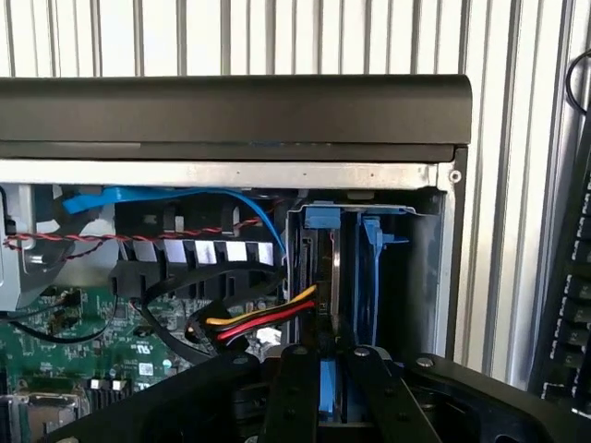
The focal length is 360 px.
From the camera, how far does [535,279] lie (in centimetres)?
32.5

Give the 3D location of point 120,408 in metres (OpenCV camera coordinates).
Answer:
(-0.038, 0.040, 0.078)

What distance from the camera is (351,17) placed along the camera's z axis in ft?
1.024

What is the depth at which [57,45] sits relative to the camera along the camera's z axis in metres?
0.333

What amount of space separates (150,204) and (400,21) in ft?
0.837

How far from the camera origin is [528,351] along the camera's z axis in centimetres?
33.4

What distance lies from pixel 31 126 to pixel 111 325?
0.230m

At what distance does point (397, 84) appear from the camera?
0.150m

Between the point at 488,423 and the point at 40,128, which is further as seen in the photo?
the point at 40,128

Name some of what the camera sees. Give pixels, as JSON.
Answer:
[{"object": "disk", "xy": [332, 391]}]

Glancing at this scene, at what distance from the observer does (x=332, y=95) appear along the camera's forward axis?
0.150m

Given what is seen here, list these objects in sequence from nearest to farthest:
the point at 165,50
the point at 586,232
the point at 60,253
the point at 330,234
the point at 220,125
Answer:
the point at 220,125, the point at 330,234, the point at 60,253, the point at 586,232, the point at 165,50

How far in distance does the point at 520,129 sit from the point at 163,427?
1.128 feet

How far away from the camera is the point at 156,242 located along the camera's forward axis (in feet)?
0.778

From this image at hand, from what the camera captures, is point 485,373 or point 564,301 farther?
point 485,373

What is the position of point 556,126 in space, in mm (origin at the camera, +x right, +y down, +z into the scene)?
(223, -84, 306)

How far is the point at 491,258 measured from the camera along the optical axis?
326 millimetres

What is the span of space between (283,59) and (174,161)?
202 mm
